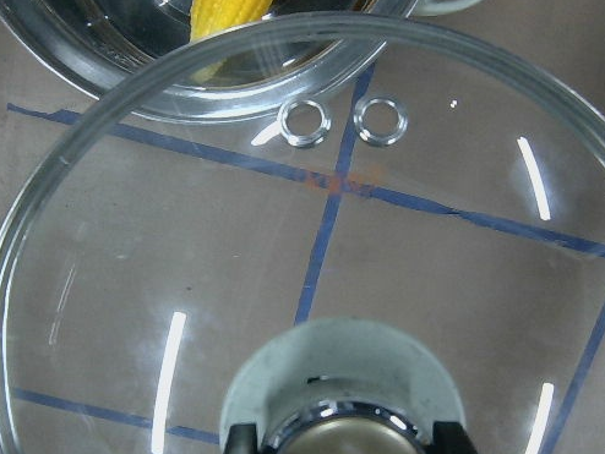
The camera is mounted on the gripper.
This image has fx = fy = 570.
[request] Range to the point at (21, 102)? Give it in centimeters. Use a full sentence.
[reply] From the lens, the point at (21, 102) is about 42.3 centimeters away.
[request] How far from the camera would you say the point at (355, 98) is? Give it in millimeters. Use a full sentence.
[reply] The distance from the camera to the point at (355, 98) is 411 millimeters.
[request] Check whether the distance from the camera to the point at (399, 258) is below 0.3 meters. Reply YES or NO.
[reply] NO.
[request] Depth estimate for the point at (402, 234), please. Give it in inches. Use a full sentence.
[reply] The point at (402, 234) appears at a camera distance of 17.2 inches.
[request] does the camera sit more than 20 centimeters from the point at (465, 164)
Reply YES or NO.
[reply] YES.
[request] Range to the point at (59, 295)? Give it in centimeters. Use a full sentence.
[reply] The point at (59, 295) appears at a camera distance of 38.3 centimeters.
